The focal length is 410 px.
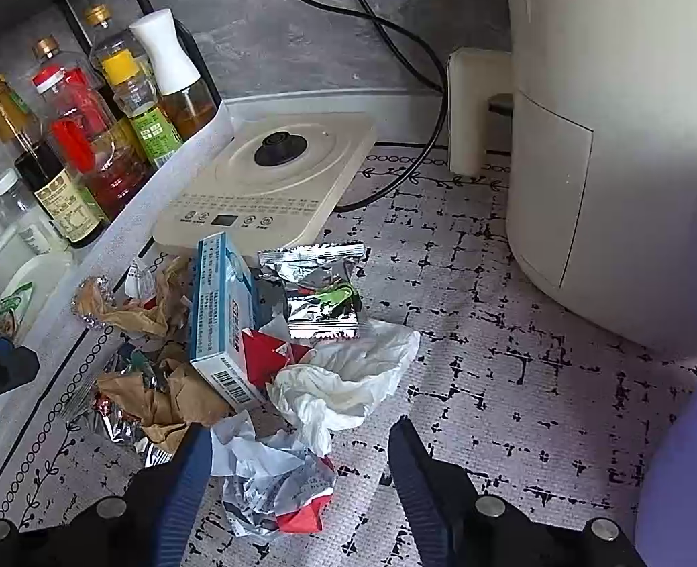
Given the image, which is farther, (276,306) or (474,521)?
(276,306)

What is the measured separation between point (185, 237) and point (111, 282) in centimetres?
10.4

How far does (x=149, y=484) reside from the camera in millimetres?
78

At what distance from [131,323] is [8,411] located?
0.561 feet

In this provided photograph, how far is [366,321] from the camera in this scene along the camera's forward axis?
275 millimetres

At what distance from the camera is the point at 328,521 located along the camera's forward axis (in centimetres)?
19.4

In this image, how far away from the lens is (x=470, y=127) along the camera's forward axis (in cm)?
29.4

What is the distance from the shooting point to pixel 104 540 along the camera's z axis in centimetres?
5.7

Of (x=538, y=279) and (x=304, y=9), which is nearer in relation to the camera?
(x=538, y=279)

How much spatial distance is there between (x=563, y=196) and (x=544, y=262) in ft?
0.175

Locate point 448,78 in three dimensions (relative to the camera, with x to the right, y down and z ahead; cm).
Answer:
(7.6, -15.0, 26.9)

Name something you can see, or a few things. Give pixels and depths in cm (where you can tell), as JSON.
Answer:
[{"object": "carton", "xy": [221, 319], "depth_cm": 22.2}, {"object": "black rack", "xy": [2, 14]}]

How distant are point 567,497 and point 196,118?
50.6 centimetres

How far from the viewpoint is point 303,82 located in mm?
439

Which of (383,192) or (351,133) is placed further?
(351,133)

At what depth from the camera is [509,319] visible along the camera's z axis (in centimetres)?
25.9

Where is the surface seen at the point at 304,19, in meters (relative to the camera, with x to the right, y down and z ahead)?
(-0.037, -0.281, 0.372)

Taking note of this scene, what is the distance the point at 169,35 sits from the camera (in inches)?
14.42
